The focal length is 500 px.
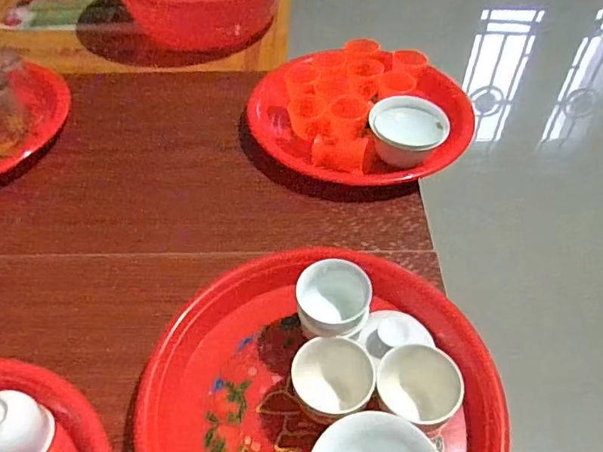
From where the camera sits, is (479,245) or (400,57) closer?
(400,57)

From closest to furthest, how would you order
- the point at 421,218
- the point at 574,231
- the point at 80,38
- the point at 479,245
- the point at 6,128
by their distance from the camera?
1. the point at 421,218
2. the point at 6,128
3. the point at 80,38
4. the point at 574,231
5. the point at 479,245

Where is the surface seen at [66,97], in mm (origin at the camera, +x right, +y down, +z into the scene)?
(-286, -156, 609)

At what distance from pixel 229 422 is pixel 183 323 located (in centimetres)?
8.4

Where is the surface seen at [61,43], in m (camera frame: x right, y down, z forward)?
(-0.393, -0.299, 0.819)

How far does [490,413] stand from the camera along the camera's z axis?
1.166 feet

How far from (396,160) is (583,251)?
1255 mm

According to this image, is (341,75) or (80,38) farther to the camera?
(80,38)

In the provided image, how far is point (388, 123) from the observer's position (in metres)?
0.525

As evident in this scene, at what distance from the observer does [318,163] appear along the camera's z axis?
53.8 centimetres

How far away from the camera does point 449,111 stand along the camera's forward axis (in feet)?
1.862

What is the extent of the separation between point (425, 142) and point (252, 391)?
0.301 m

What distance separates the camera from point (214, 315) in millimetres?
420

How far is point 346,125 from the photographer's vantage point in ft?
1.751

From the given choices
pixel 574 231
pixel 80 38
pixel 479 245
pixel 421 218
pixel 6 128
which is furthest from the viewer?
pixel 479 245

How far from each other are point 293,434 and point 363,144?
0.294 metres

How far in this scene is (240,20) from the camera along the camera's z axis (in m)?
0.860

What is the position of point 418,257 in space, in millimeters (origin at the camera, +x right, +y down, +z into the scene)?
(111, 30, 474)

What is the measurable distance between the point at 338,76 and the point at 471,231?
4.637ft

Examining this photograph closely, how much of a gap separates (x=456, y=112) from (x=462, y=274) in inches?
56.30

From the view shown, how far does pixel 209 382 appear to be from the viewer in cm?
39.4

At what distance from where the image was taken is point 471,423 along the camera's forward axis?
0.365m

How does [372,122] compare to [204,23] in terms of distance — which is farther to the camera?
[204,23]
